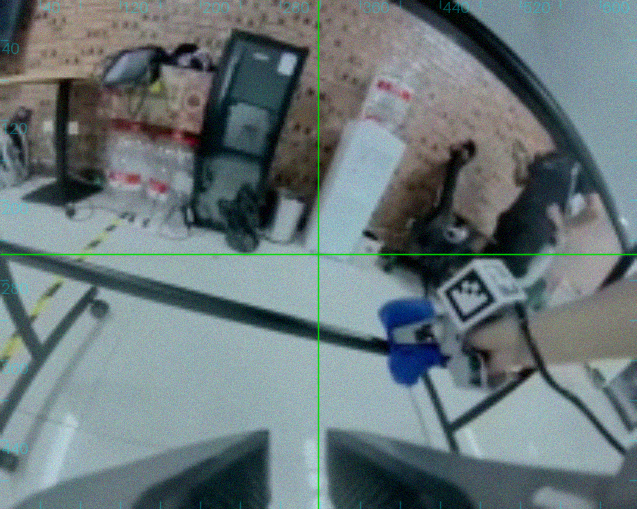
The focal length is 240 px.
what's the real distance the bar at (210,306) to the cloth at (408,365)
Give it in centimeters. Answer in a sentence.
They're about 30.4 cm apart.

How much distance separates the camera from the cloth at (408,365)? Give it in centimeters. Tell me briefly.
Depth: 34.0 cm.

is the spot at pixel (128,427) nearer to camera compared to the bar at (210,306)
no

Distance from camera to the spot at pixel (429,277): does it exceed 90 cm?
yes

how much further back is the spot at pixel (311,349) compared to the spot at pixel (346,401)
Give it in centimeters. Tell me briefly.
15.0 cm more distance.

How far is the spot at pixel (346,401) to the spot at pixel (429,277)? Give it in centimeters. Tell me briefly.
Looks like 135.3 cm.

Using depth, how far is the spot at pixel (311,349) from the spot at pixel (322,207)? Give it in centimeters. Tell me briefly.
approx 88.8 cm

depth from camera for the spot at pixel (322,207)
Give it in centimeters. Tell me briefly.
About 147.1 cm.

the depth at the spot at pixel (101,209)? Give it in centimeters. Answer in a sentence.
The camera is 110.4 cm from the spot at pixel (101,209).

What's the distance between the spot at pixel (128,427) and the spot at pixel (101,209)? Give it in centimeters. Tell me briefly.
Roughly 127.5 cm.

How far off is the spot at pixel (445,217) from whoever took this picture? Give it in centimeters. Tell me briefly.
Approximately 156.2 cm.

